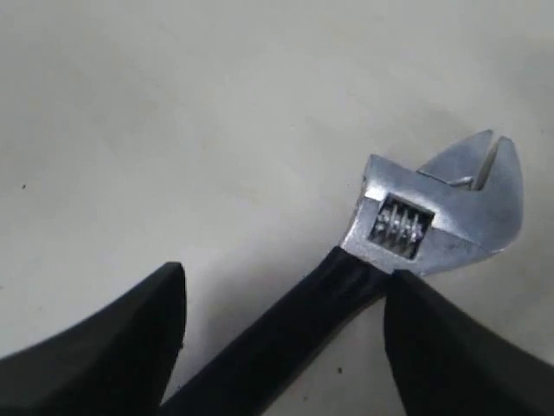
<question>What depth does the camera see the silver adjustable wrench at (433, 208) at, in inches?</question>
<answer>About 5.1 in</answer>
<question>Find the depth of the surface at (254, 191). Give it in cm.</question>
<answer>About 15.0 cm</answer>
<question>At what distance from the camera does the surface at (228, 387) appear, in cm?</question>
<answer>About 12.7 cm</answer>
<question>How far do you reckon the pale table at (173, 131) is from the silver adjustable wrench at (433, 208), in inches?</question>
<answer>About 3.7 in</answer>
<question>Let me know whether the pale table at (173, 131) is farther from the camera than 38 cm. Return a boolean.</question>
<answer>False</answer>
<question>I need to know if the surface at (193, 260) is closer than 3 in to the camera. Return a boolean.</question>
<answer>False</answer>
